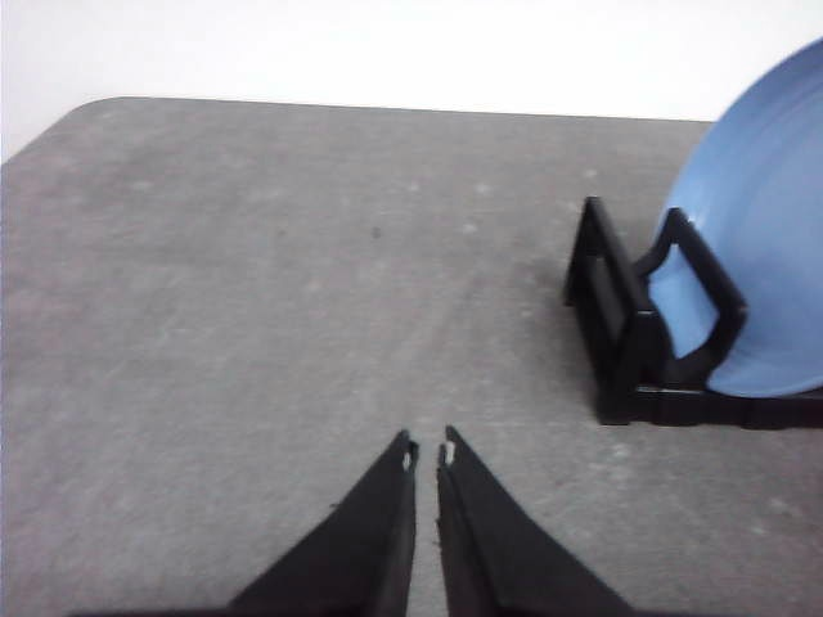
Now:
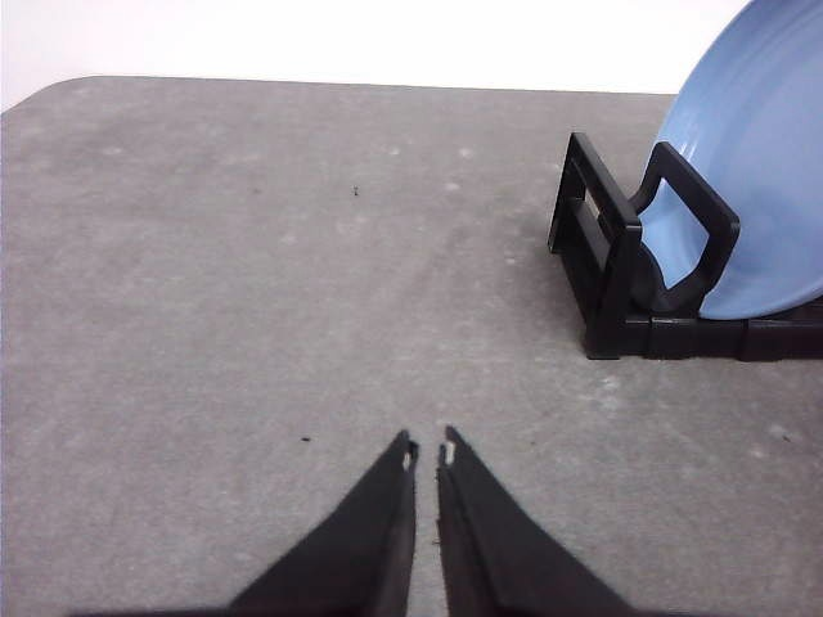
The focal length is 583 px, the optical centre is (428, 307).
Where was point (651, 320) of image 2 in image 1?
[661, 391]
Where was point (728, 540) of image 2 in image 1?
out of view
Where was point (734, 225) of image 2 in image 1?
[742, 309]
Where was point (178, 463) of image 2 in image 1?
[217, 529]
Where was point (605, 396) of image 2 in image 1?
[615, 465]
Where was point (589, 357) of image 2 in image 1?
[601, 423]
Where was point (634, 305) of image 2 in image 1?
[645, 375]
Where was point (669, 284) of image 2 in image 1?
[679, 354]
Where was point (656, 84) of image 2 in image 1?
[673, 112]
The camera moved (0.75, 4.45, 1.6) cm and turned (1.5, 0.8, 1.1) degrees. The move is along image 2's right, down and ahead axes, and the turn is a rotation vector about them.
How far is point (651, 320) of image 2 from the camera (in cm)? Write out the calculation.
In image 1: (661, 391)
Lens distortion: small
Corrected for the turn = (661, 391) rotated by (-1.5, -0.8, -1.1) degrees = (654, 402)
Shift in y = 402 - 320 = 82 px
Pixels from centre = 402 - 307 = 95 px
Depth = (focal length × move down - pixels from centre × move ahead) / shift = (583 × 4.45 - 95 × 1.6) / 82 = (2594.35 - 152) / 82 = 2442.35 / 82 = 29.8 cm
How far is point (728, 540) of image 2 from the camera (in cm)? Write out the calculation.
In image 1: out of view, so can't triangulate
Depth ≈ 22.7 cm
